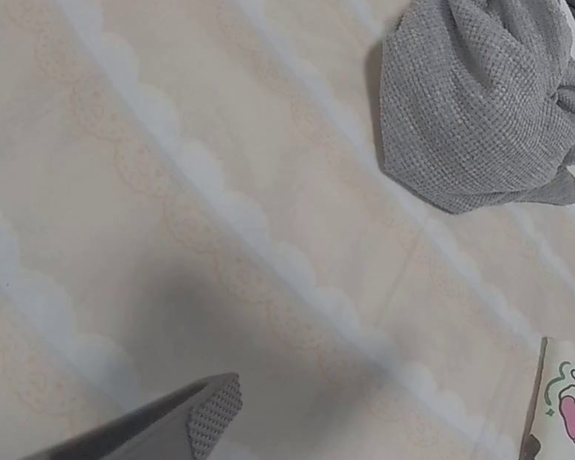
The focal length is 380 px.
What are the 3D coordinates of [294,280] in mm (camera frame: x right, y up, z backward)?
(3, -22, -168)

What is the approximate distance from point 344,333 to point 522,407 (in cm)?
14.3

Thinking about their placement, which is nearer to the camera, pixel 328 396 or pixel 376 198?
pixel 328 396

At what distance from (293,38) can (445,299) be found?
168 mm

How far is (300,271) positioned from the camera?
17.0 cm

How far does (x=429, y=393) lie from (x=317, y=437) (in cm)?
6.6

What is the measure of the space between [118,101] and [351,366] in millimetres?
149

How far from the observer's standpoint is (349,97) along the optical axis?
205 millimetres

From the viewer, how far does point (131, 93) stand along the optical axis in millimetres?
155

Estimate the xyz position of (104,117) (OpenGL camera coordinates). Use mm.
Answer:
(-74, 42, -149)

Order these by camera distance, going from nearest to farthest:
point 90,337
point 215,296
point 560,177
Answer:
1. point 90,337
2. point 215,296
3. point 560,177

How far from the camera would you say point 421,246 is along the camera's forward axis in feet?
0.666

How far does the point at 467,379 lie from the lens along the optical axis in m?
0.193

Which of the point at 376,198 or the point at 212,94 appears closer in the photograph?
the point at 212,94

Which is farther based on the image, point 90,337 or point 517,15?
point 517,15

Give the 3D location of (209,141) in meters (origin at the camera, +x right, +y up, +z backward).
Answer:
(-0.034, 0.037, -0.167)

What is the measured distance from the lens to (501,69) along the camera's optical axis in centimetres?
14.9

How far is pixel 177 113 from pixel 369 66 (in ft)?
0.395

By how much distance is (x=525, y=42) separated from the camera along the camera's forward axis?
0.157 meters

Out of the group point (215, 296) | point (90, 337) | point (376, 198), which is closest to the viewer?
point (90, 337)

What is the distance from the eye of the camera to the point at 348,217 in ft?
0.616

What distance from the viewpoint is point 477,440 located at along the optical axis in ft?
0.606

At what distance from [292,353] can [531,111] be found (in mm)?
167
